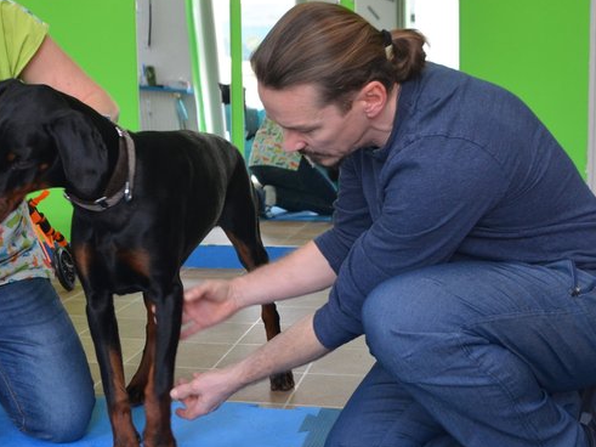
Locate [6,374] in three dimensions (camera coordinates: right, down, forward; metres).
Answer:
(-0.74, 0.38, 2.20)

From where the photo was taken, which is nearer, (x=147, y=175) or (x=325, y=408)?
(x=147, y=175)

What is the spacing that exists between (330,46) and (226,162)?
1.06 m

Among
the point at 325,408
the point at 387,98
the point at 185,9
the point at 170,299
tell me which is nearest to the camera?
the point at 387,98

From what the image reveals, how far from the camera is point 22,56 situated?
2164 millimetres

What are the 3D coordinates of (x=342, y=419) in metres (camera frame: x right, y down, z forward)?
(0.10, 0.42, 1.88)

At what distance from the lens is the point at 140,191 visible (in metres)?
1.92

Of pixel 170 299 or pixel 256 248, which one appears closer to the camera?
pixel 170 299

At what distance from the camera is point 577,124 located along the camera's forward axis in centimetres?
431

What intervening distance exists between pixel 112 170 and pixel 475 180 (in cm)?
78

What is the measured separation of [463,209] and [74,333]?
1.21 metres

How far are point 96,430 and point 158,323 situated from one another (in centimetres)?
47

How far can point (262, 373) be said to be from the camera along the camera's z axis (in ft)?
5.53

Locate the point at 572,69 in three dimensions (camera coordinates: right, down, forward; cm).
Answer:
(134, -75, 428)

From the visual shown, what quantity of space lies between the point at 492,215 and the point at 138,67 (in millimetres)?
3337

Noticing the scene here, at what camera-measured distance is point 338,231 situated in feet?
6.25

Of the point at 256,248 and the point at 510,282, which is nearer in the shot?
the point at 510,282

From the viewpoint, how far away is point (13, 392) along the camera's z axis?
218 cm

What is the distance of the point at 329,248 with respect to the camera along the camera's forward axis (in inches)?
75.1

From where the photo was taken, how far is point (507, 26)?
4290mm

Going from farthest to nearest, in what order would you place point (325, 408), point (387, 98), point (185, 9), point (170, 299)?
point (185, 9) → point (325, 408) → point (170, 299) → point (387, 98)

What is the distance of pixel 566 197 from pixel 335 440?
685 millimetres

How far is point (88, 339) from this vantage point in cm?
325
